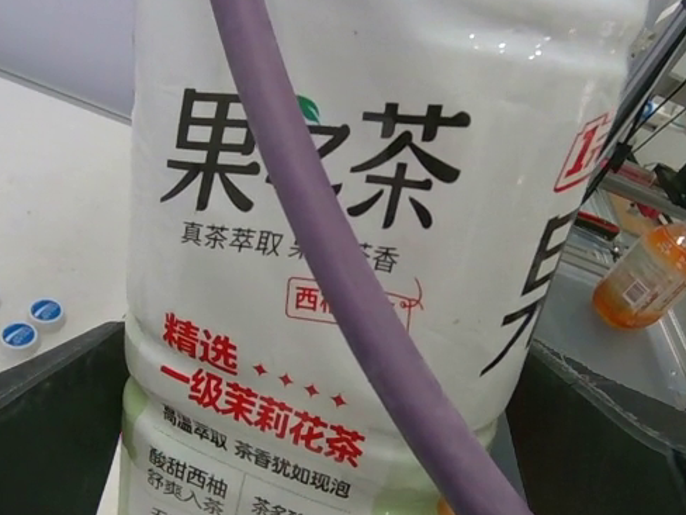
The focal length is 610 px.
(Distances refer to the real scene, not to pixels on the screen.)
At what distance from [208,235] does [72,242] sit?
57.9 cm

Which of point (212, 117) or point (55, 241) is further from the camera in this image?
point (55, 241)

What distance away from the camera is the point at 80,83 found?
858mm

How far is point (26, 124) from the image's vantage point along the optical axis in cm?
72.9

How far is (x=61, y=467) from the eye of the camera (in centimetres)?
11.0

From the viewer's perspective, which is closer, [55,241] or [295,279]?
[295,279]

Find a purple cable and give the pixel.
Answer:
[363, 300]

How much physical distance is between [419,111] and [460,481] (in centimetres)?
5.1

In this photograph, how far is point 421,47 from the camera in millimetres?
87

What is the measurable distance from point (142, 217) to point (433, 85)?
53 millimetres

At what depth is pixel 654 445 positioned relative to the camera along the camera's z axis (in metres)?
0.077

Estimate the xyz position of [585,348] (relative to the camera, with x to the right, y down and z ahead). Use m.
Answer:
(0.327, 0.122, 0.820)

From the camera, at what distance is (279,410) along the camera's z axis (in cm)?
10.6

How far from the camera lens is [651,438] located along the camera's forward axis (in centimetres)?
8.0

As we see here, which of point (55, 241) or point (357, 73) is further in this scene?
point (55, 241)

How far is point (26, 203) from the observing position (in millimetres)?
635

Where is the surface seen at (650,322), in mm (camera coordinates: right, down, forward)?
(445, 95, 878)

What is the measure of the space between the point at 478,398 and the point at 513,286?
0.022m

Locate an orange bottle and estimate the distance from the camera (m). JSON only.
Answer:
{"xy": [654, 273], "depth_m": 0.824}
